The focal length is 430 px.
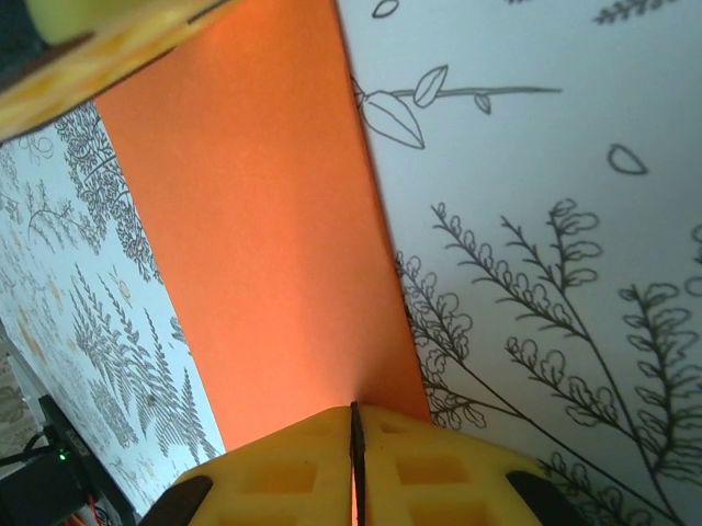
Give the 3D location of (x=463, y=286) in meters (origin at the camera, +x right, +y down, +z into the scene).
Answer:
(0.016, 0.004, 0.064)

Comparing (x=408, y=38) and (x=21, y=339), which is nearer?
(x=408, y=38)

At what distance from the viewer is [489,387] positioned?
6.7 cm

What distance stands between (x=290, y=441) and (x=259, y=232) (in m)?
0.043

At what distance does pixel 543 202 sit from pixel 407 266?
0.024 metres

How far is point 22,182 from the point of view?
21.9cm

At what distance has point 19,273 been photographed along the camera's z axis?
1.054 feet

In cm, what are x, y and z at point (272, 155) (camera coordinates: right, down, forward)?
(-1.5, -2.0, 8.0)

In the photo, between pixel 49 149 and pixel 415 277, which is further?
pixel 49 149

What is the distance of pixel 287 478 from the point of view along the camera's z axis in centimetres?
7.0

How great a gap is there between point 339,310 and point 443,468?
3.3 cm

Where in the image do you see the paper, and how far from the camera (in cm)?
(263, 219), 8.9 cm

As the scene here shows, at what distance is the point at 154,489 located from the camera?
0.873 ft

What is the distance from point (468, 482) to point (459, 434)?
0.013m

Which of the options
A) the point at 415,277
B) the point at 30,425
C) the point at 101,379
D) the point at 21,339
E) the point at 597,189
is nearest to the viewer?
the point at 597,189

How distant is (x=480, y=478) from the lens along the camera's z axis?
0.062 meters

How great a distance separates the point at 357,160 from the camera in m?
0.068

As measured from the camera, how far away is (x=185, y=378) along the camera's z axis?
0.157m
